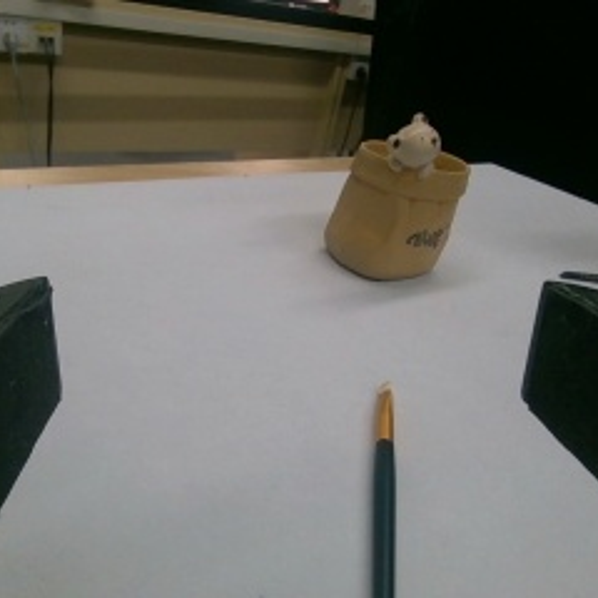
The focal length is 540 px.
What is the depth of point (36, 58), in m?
1.451
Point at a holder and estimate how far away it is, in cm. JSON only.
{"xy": [397, 213], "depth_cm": 33.9}
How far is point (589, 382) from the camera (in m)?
0.087
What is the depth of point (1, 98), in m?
1.466
